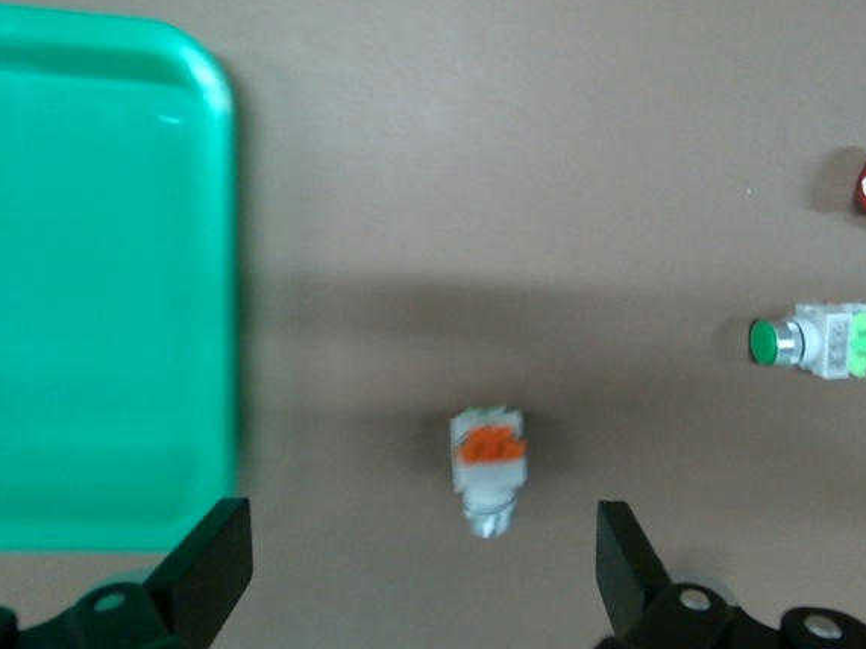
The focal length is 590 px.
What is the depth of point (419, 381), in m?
0.334
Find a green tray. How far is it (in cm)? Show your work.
Position in the image: (105, 178)
Edges: (104, 15), (104, 548)
Size in pixels = 548 - 15 = 533 px
Physical size ~ 27.3 cm
Depth = focal length * physical size / size in pixels = 590 * 27.3 / 533 = 30.2 cm
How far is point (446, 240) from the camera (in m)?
0.318
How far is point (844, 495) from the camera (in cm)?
36.5
